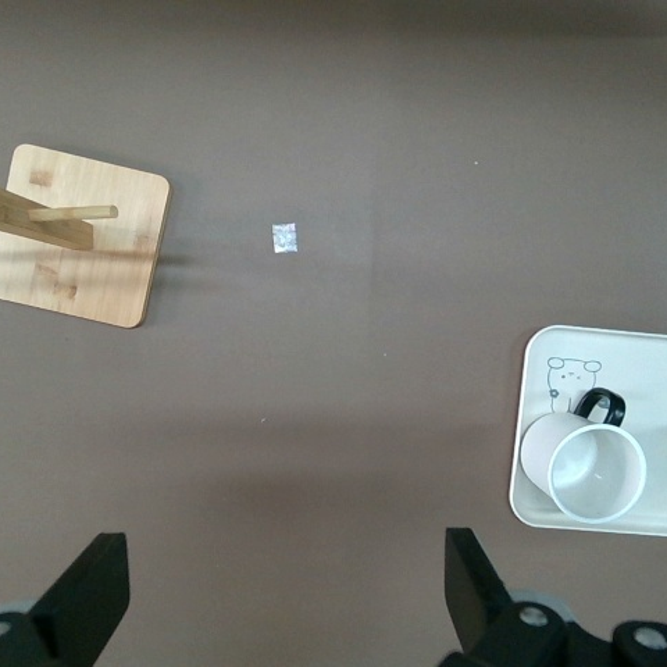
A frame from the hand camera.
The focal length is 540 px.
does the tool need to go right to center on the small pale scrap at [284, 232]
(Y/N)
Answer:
N.
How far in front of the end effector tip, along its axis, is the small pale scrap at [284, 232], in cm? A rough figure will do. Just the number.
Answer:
42
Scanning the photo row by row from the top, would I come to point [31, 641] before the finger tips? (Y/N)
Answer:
N.
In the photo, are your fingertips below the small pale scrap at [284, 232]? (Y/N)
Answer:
Y.
